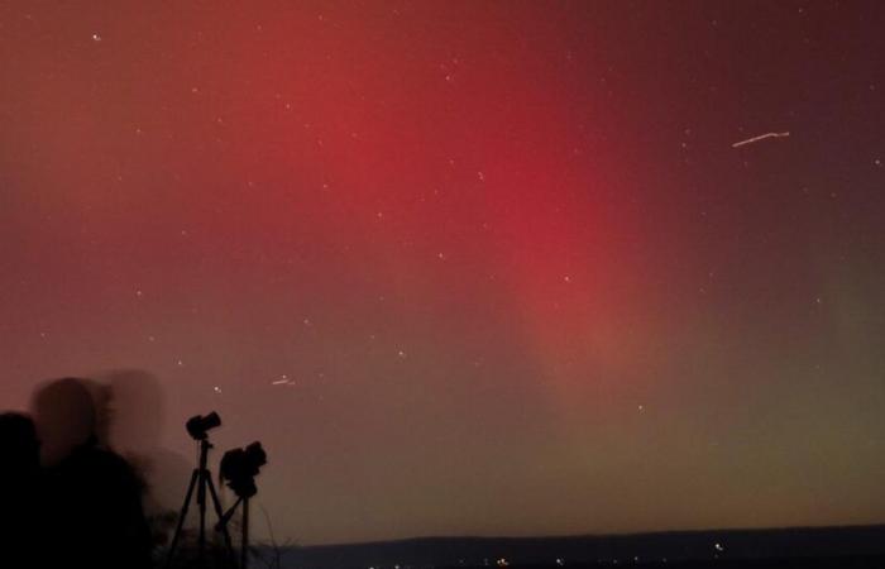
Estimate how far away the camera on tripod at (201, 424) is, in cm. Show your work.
Opposite edges: (188, 434), (218, 414)
Real span ≈ 17.6 cm
Span in the image = √((218 − 188)² + (434 − 414)²) = 36 px
Focal length ≈ 920 px
Distance from the camera = focal length × real span / span in the image = 920 × 17.6 / 36 = 449.8 cm
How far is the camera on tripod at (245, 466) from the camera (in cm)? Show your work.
Opposite edges: (250, 443), (250, 498)
Real span ≈ 28.4 cm
Span in the image = 498 − 443 = 55 px
Distance from the camera = focal length × real span / span in the image = 920 × 28.4 / 55 = 475.1 cm
